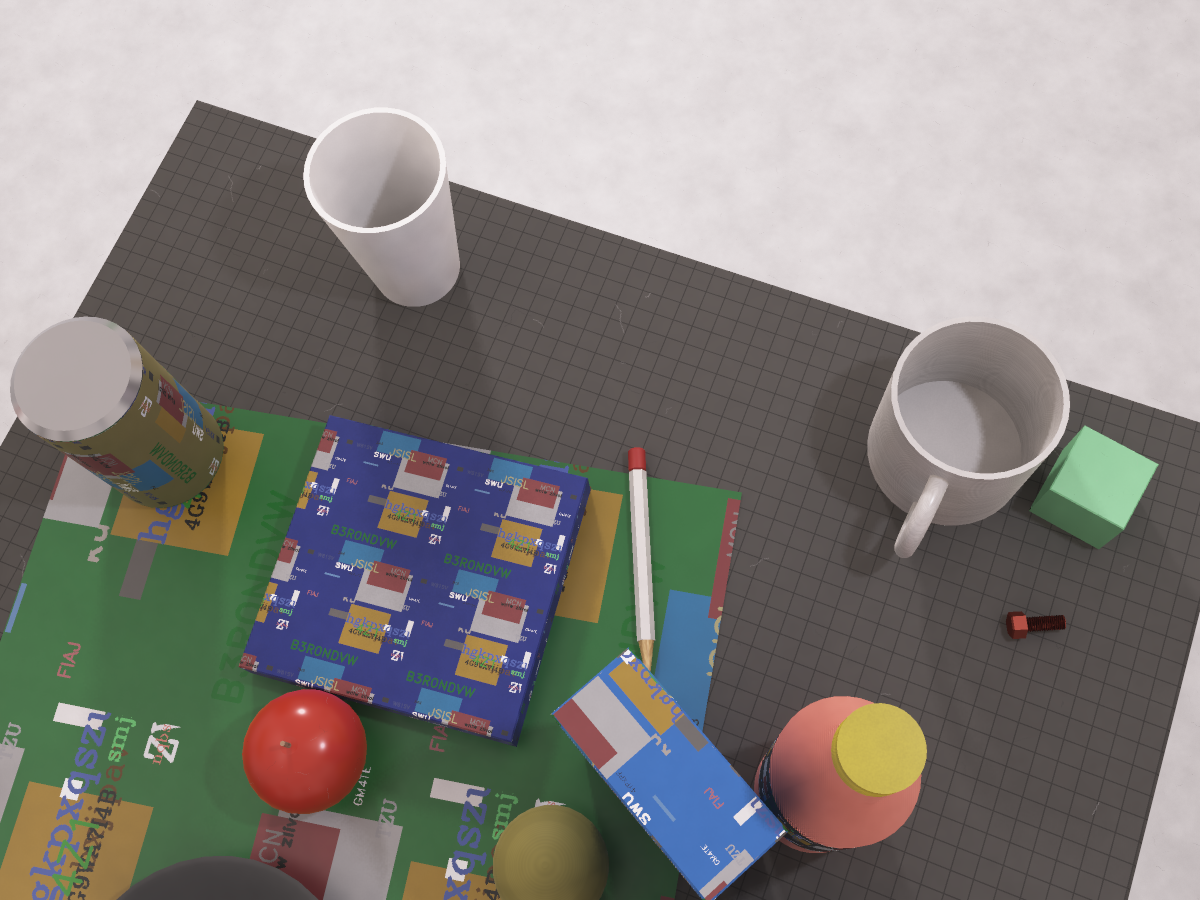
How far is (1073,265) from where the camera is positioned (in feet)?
5.60

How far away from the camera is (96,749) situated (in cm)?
66.6

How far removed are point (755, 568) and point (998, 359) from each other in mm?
170

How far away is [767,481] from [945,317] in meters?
1.09

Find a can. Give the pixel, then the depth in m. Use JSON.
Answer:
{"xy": [116, 412], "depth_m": 0.597}

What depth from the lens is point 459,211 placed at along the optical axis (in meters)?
0.76

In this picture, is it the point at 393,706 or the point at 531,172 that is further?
the point at 531,172

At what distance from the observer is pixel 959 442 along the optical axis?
0.69 m

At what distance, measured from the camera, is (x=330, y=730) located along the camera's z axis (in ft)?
2.00

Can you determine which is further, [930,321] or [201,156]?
[930,321]

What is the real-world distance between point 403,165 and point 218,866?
385 mm

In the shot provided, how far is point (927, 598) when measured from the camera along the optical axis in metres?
0.67

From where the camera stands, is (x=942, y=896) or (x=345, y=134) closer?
(x=942, y=896)

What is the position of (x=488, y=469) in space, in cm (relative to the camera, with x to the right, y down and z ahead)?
(-6.1, 1.1, 67.9)

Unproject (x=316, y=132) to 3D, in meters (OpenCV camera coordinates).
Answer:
(-0.424, -0.474, 1.852)

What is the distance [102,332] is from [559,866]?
0.34 m

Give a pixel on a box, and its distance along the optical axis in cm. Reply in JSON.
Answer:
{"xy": [669, 775], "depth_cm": 46.7}

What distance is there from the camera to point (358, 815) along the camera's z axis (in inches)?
25.43

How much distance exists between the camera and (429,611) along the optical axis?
65.5cm
